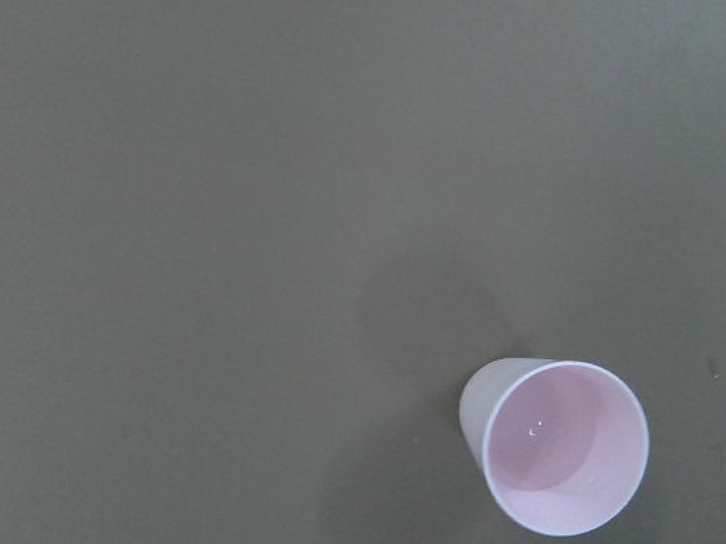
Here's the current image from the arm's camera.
(1) Tell me how far it is between the point at x=614, y=520 and the point at x=255, y=41. Give it in centimeters.
Solution: Just about 33.5 centimeters.
(2) Roughly how far is the point at x=363, y=496 from the point at x=529, y=179 in the actual scene (centimeters)?
Solution: I get 19.8 centimeters.
(3) How far are the point at x=219, y=267 and the point at x=409, y=22 from each other (centimeters)?
Solution: About 16.9 centimeters.
(4) Can you tell how far the point at x=219, y=267 is from the camera (centimeters)?
Solution: I'd estimate 35.1 centimeters.
(5) distance camera the point at x=409, y=22
Give it in centimeters.
Solution: The point at x=409, y=22 sits about 36.0 centimeters away.
